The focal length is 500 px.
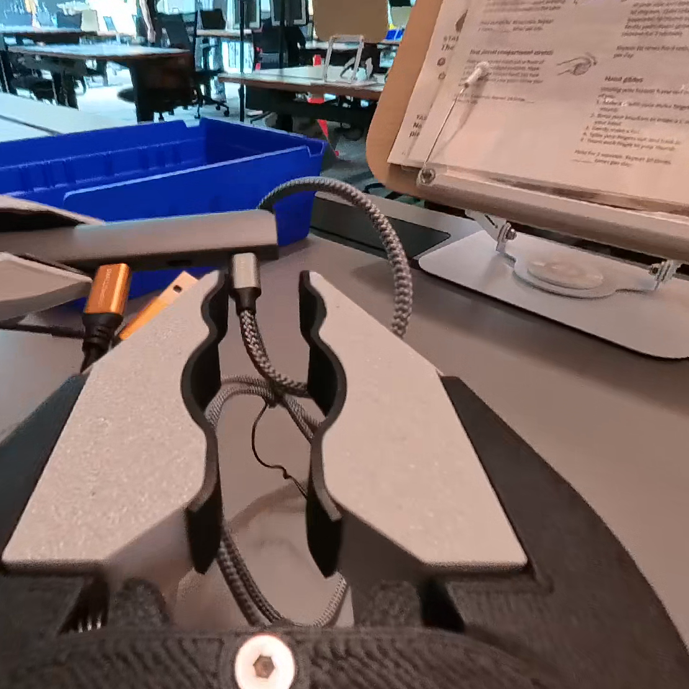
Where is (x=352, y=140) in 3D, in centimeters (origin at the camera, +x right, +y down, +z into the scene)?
(1.4, -184.6, 445.2)

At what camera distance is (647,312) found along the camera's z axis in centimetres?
45.8

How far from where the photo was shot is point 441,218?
0.647 meters

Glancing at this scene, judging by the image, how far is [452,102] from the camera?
0.401 meters

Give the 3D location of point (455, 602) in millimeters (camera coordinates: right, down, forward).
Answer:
(12, 30, 64)

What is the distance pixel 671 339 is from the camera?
1.393ft

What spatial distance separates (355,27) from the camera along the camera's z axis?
72.09 inches

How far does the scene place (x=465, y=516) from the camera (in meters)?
0.073

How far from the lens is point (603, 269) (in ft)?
1.712

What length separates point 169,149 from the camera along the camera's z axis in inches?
22.48

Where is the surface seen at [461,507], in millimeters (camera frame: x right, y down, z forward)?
(15, 22, 75)

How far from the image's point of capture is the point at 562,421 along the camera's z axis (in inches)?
13.09
